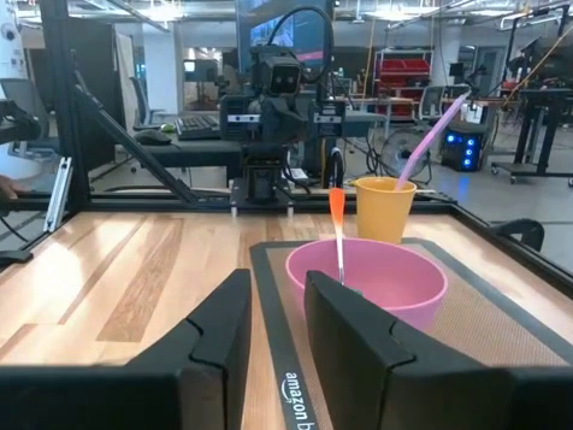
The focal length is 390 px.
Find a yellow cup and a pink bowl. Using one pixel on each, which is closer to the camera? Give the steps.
Yellow cup: at (383, 204), depth ≈ 52.2 cm
Pink bowl: at (400, 281), depth ≈ 41.7 cm
Compare the depths: 41.7 < 52.2
Closer: pink bowl
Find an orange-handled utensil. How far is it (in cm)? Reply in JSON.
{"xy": [335, 193], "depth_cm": 47.4}
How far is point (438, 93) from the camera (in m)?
4.99
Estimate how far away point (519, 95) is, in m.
4.18
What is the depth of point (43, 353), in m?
0.37
